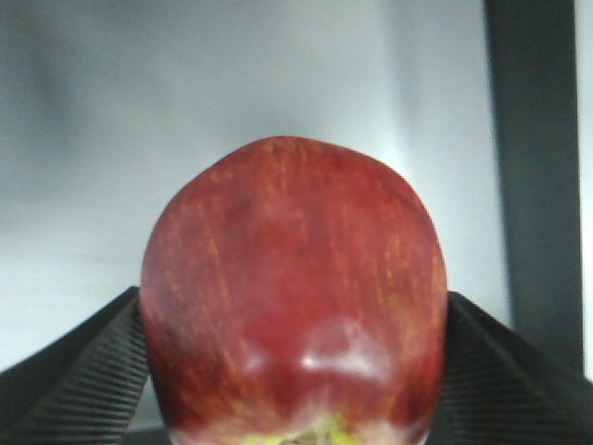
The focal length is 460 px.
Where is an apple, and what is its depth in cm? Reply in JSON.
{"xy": [293, 286], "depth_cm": 8.7}
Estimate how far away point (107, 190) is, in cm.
25.6
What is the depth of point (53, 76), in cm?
24.0
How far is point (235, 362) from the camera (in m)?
0.086
